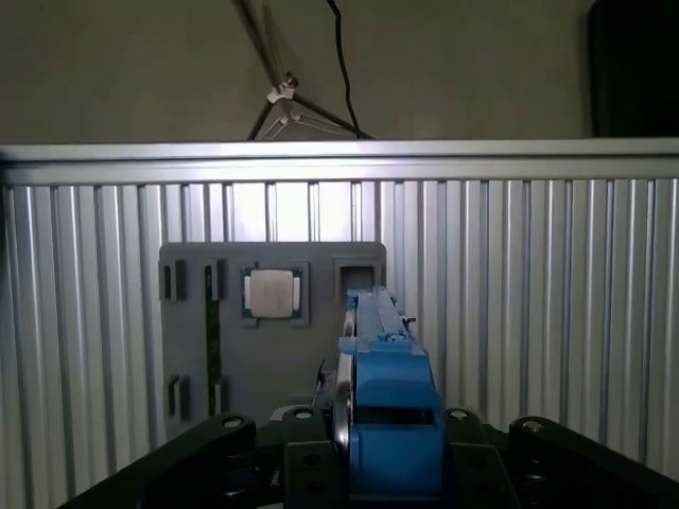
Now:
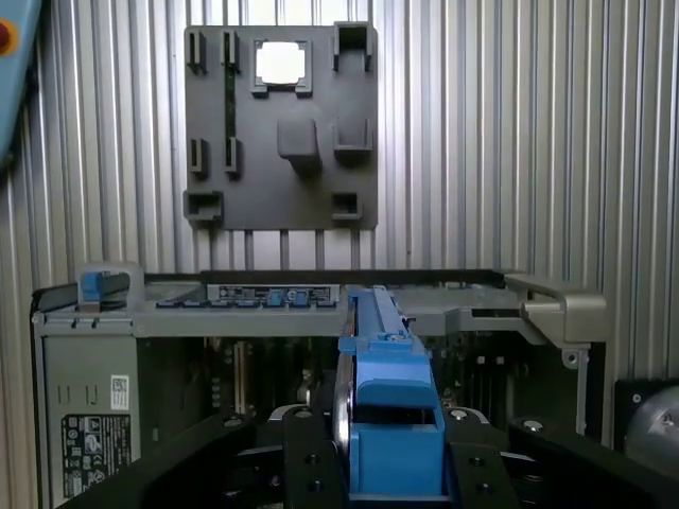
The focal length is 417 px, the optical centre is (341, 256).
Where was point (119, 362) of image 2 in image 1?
out of view
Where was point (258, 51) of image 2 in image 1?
[246, 279]
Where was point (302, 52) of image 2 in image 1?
[298, 280]
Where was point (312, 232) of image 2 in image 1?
hidden
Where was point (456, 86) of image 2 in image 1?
[478, 307]
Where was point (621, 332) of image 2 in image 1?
out of view
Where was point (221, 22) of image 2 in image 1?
[202, 237]
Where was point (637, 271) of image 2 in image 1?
out of view
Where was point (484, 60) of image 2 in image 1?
[511, 277]
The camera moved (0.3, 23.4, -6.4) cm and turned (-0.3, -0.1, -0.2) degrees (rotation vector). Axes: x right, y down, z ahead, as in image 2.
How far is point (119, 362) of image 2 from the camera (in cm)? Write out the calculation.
Same point in image 1: out of view, so can't triangulate
Depth by eye ≈ 29.8 cm
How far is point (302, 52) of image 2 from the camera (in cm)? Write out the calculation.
Same point in image 1: (298, 280)
Lens distortion: small
Corrected for the turn = (298, 280) rotated by (0.3, 0.1, 0.2) degrees = (299, 278)
Disparity in y = 278 - 52 = 226 px
Pixels from centre = 278 - 256 = 22 px
Depth = (focal length · move down - pixels from centre · move ahead) / disparity = (417 · 23.4 - 22 · (-6.4)) / 226 = (9757.8 - (-140.8)) / 226 = 9898.6 / 226 = 43.8 cm
